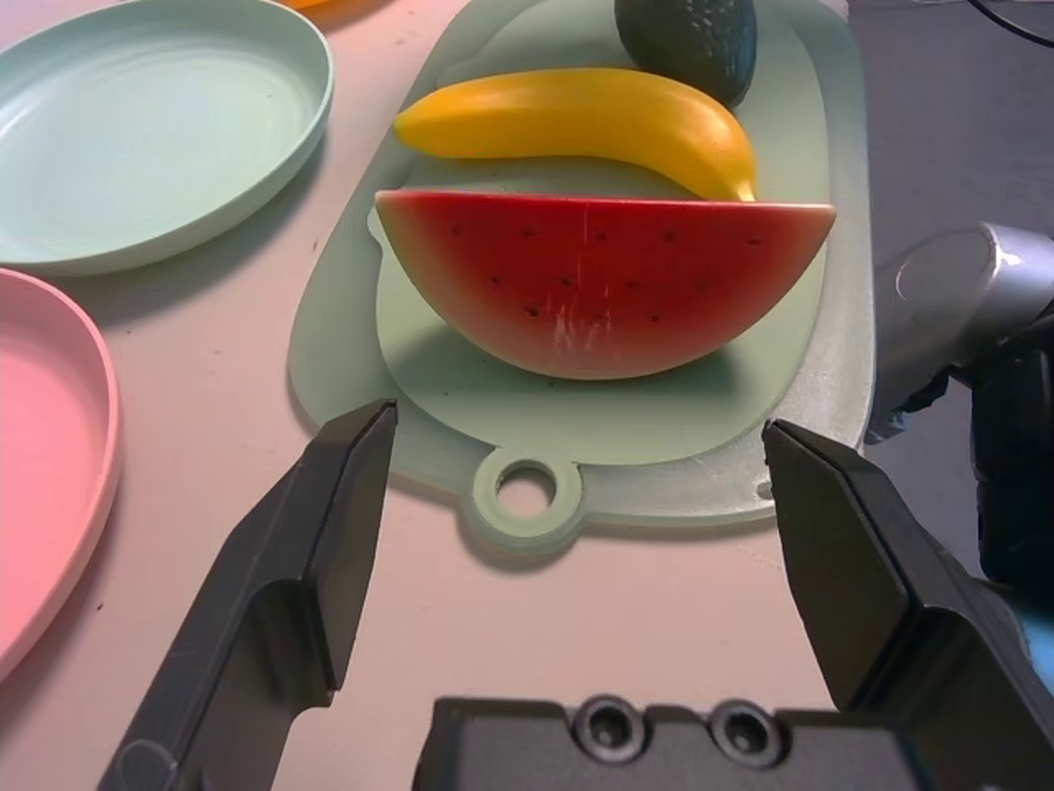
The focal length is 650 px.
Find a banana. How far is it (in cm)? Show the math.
Location: (643, 119)
Edges: (426, 96), (751, 147)
Apparent span = sqrt((751 - 426)**2 + (147 - 96)**2) = 329 px
Actual span ~ 13.6 cm
Depth = focal length * actual span / apparent span = 650 * 13.6 / 329 = 26.9 cm
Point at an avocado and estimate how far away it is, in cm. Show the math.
Location: (697, 42)
Edges: (628, 53), (755, 53)
Apparent span = 755 - 628 = 127 px
Actual span ~ 5.8 cm
Depth = focal length * actual span / apparent span = 650 * 5.8 / 127 = 29.7 cm
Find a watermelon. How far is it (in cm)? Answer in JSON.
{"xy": [568, 287], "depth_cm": 19.4}
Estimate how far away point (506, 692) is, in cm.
18.0
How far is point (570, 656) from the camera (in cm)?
18.3
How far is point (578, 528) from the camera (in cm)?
20.0
